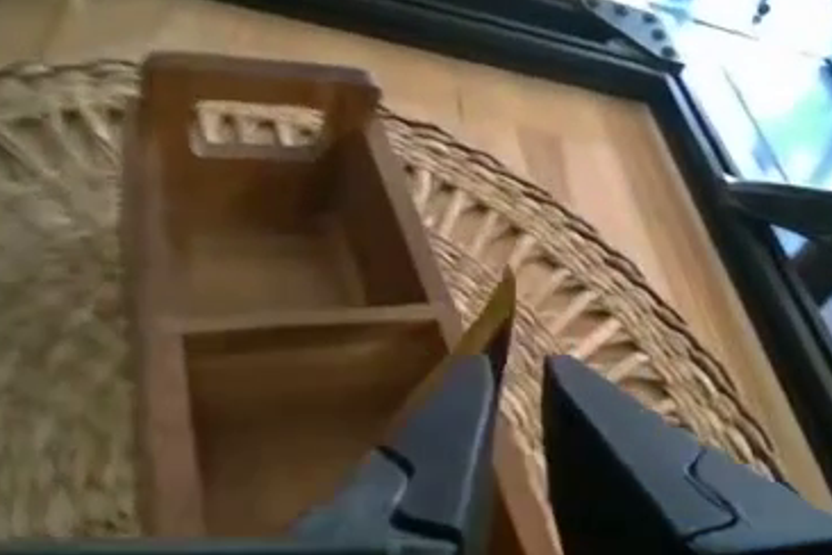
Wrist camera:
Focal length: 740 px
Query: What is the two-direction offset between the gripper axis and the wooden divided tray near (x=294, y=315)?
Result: left: 5.1cm; down: 2.1cm
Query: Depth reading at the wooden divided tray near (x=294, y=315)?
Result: 18.0cm
